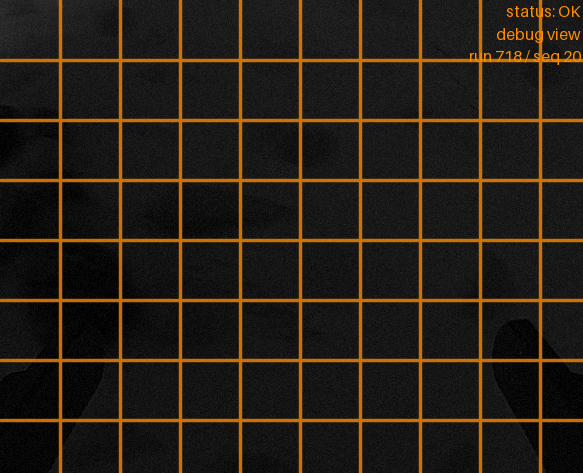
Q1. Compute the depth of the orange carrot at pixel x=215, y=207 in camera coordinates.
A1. 20.3cm

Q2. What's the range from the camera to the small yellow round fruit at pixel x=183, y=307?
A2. 16.4cm

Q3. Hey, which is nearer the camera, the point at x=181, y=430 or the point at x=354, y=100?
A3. the point at x=181, y=430

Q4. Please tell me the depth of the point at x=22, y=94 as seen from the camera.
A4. 28.1cm

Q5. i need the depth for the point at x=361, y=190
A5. 22.4cm

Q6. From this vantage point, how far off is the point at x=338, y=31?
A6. 30.6cm

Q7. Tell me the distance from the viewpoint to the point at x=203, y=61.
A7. 29.8cm

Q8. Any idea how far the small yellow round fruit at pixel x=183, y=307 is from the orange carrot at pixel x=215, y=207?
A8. 5.4cm

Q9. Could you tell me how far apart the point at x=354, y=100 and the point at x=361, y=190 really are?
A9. 7.3cm

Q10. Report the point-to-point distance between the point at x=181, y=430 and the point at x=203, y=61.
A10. 23.5cm

